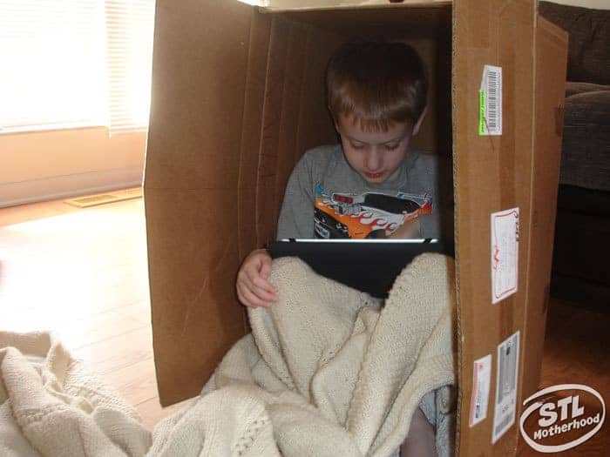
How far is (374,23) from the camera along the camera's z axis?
38.5 inches

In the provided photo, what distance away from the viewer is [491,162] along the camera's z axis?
61 centimetres

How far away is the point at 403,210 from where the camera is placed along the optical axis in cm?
107

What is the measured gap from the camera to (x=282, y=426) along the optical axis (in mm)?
744

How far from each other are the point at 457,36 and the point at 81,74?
255 centimetres

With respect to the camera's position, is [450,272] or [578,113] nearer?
[450,272]

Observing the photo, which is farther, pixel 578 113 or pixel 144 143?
pixel 144 143

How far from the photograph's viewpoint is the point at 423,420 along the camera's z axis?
853 mm

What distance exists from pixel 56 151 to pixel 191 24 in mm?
2032

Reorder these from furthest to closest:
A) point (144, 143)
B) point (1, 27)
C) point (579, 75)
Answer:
point (144, 143)
point (1, 27)
point (579, 75)

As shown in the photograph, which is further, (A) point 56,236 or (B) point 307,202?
(A) point 56,236

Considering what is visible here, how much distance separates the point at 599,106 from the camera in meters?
1.10

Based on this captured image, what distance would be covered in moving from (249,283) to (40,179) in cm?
199

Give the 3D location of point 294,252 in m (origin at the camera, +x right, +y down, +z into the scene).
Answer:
(-0.02, 0.03, 0.89)

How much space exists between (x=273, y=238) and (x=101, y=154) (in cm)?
195

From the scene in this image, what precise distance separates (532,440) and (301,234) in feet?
1.56

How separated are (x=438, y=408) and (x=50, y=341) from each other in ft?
2.00

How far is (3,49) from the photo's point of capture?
8.12 ft

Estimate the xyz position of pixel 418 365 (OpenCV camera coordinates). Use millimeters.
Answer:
(142, 171, 784)

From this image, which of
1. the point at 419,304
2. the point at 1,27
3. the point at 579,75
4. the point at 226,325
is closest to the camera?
the point at 419,304

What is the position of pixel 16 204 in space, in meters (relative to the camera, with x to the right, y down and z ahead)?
(-1.15, -0.10, 2.49)

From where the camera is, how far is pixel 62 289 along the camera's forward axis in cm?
154

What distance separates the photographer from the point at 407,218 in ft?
3.50
